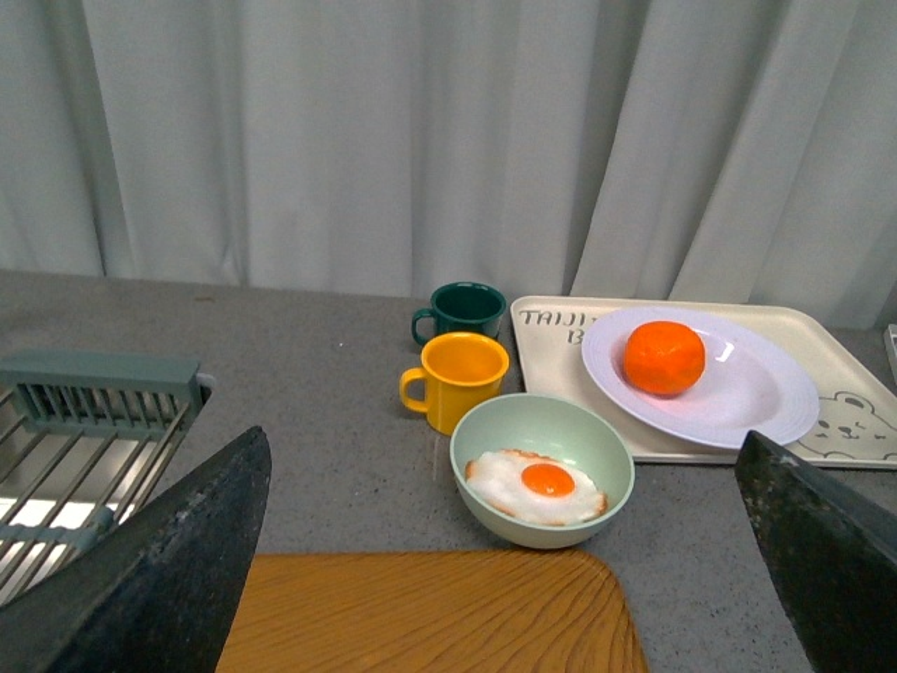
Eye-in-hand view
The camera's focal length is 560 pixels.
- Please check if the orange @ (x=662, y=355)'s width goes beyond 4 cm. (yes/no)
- yes
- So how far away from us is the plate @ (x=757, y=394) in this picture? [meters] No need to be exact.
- about 0.58 m
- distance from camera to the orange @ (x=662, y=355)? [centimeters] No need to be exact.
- about 53 cm
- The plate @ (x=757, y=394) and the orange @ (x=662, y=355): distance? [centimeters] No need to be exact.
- about 13 cm
